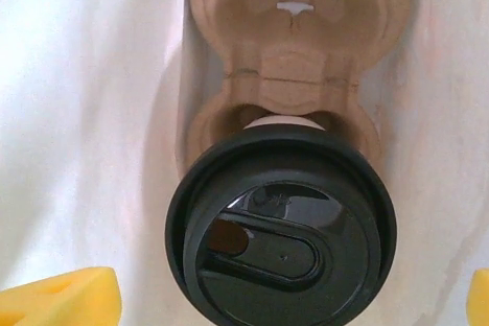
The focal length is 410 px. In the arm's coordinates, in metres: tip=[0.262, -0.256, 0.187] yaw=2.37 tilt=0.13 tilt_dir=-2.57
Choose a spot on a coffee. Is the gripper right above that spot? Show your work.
Coffee: pixel (279, 243)
Where the gripper would land: (289, 198)
Gap right in the picture ≈ -0.004 m
Gap up in the picture ≈ -0.018 m
Picture right, in the arm's axes = (cos(yaw), sin(yaw)) = (cos(2.37), sin(2.37)) = (-0.717, 0.697)
Picture up, in the arm's axes = (-sin(yaw), cos(yaw)) = (-0.697, -0.717)
Move = gap right · picture right + gap up · picture up = -0.004 · (-0.717, 0.697) + (-0.018) · (-0.697, -0.717) = (0.015, 0.010) m
Target = tip + move = (0.262, -0.256) + (0.015, 0.010) = (0.277, -0.246) m
Length of the move = √(0.015² + 0.010²) = 0.018 m
Lined up (within 0.02 m)? 0.018 < 0.02, so yes
